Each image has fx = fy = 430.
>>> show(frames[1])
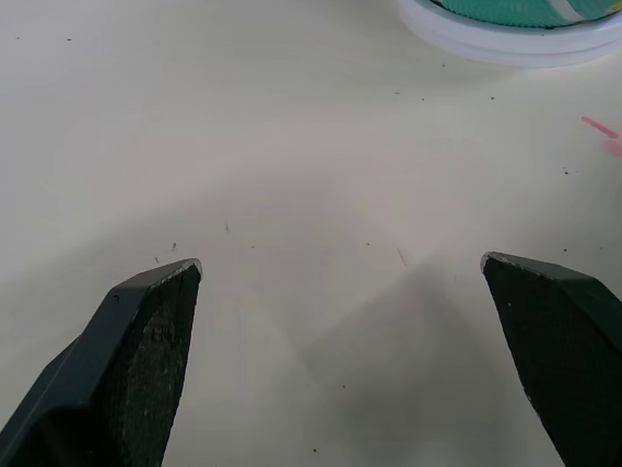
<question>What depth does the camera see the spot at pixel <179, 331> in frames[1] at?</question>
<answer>About 8.6 centimetres.</answer>
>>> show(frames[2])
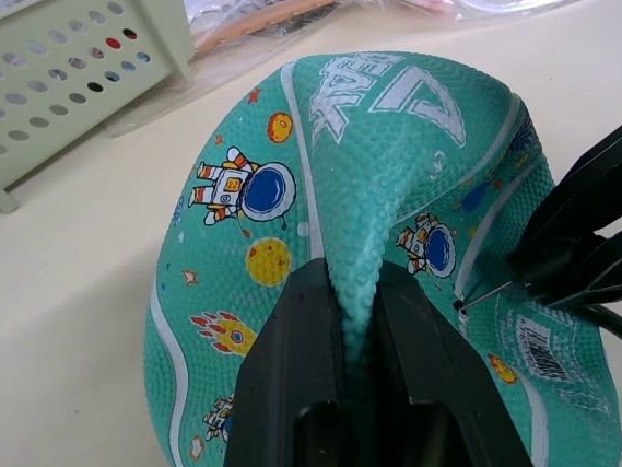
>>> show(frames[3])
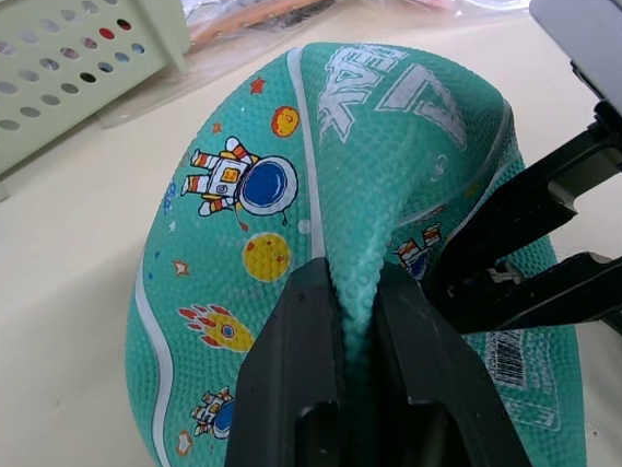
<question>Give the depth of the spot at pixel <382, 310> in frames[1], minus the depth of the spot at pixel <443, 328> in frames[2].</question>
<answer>5.5 centimetres.</answer>
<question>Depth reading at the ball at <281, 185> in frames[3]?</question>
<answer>About 12.0 centimetres.</answer>
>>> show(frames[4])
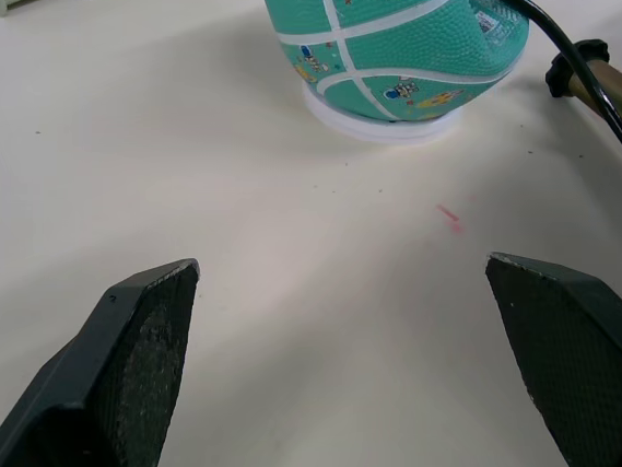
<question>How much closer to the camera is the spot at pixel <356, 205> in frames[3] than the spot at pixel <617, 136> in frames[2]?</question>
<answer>5.2 centimetres.</answer>
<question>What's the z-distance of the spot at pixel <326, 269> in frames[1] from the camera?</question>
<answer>About 13.1 centimetres.</answer>
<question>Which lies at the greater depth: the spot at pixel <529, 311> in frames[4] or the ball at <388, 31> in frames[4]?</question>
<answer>The ball at <388, 31> in frames[4].</answer>
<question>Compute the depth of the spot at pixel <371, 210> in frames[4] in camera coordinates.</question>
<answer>About 22.7 centimetres.</answer>
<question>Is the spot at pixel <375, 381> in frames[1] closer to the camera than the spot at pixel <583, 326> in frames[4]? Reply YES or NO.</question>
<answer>NO.</answer>
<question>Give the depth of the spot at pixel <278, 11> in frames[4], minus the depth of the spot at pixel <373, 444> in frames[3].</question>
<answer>14.6 centimetres.</answer>
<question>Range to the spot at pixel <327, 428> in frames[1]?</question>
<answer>About 10.6 centimetres.</answer>
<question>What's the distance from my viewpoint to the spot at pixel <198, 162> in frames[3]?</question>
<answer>About 13.1 centimetres.</answer>
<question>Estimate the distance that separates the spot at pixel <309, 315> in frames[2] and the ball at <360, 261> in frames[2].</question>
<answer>About 1.2 centimetres.</answer>
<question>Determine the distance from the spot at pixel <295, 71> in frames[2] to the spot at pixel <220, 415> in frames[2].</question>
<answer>About 9.6 centimetres.</answer>
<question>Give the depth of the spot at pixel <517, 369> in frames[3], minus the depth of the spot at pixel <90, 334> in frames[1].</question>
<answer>6.5 centimetres.</answer>
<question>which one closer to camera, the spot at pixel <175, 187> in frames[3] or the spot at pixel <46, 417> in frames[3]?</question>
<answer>The spot at pixel <175, 187> in frames[3].</answer>
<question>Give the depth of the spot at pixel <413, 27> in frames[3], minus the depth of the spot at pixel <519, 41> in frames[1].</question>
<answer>24.6 centimetres.</answer>
